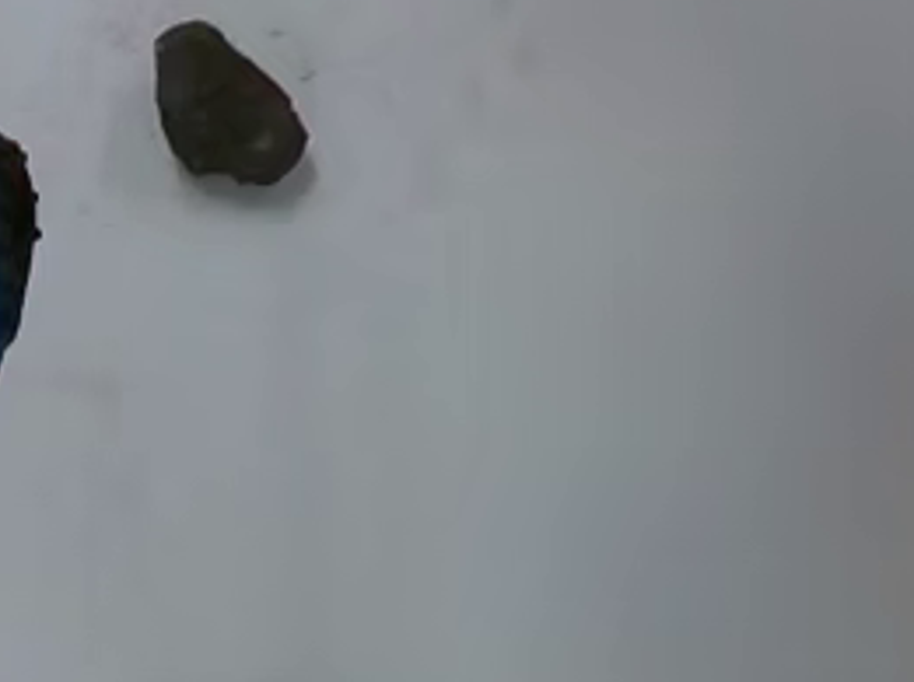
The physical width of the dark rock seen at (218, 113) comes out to 0.02m.
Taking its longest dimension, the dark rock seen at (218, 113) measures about 0.03m.
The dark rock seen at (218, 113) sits 0.22m from the camera.
